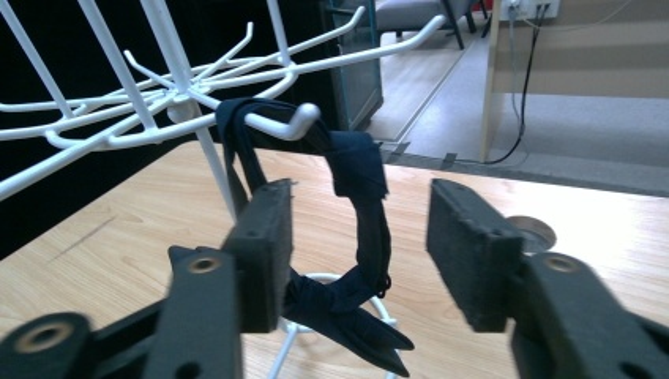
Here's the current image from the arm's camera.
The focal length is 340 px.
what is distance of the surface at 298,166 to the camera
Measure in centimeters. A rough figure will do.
approx. 48cm
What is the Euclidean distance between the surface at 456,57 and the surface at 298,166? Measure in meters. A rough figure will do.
approx. 2.54m
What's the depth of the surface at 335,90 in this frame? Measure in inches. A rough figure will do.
approx. 58in
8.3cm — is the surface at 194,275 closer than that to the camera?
yes
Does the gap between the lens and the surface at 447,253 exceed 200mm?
no
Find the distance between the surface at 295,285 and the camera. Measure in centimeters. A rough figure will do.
approx. 15cm
